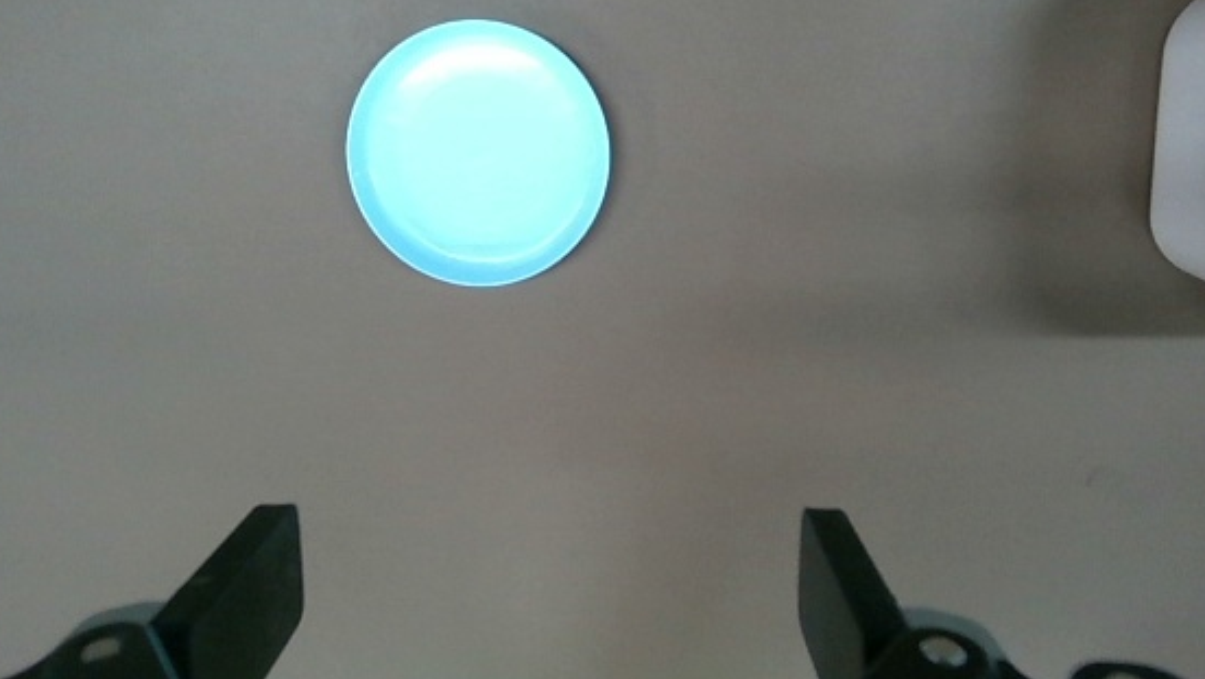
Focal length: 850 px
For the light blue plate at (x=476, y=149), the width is 18.4 cm.
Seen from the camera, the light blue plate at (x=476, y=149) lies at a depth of 59.8 cm.
